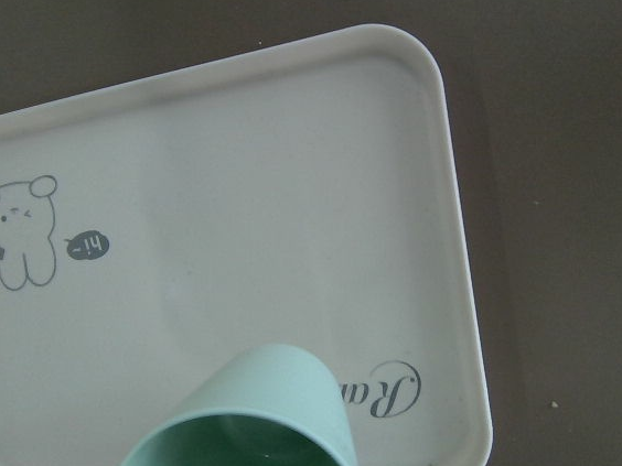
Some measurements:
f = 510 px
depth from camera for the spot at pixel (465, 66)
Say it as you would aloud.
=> Twenty-three centimetres
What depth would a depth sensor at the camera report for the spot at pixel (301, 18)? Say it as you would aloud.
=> Twenty-five centimetres
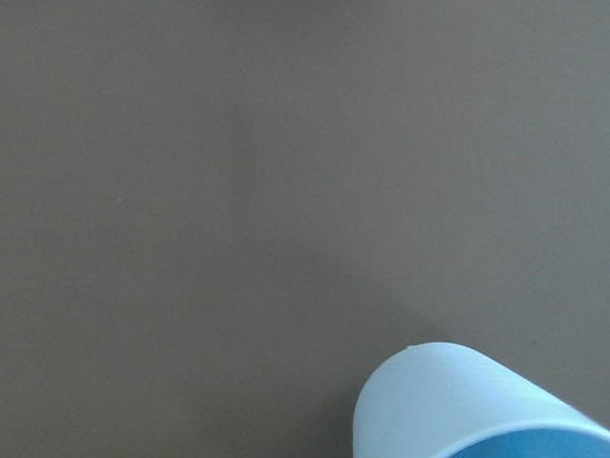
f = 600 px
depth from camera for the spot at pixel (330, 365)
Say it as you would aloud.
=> Twenty-two centimetres
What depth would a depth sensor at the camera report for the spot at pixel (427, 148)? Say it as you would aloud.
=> Twenty-three centimetres
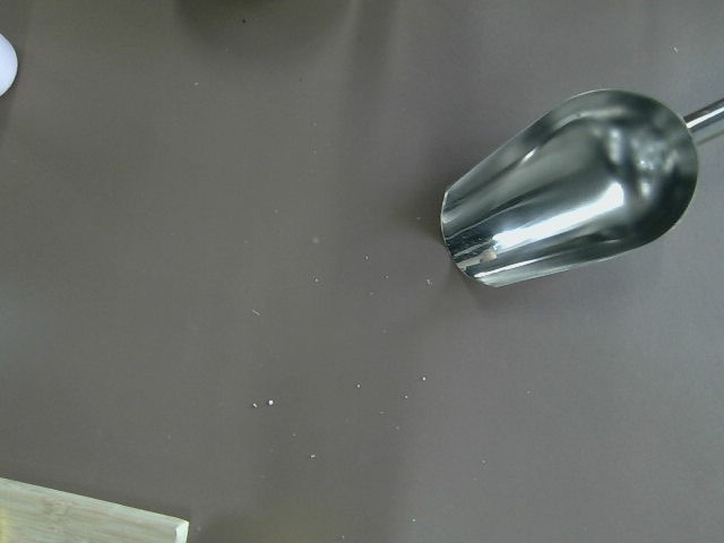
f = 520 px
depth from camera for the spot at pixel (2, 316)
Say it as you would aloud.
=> Thirty-eight centimetres
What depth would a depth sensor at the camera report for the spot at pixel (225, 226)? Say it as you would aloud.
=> Thirty-seven centimetres
